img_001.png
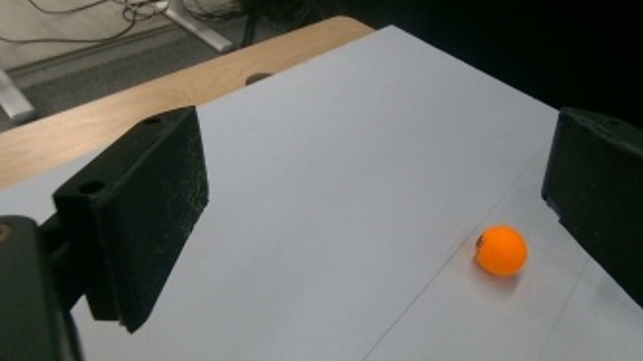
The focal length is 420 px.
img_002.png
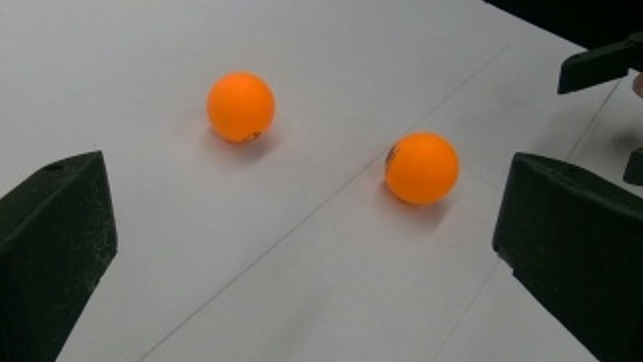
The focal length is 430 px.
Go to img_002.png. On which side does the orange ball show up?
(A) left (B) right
(B) right
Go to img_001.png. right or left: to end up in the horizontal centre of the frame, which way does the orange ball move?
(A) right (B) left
(B) left
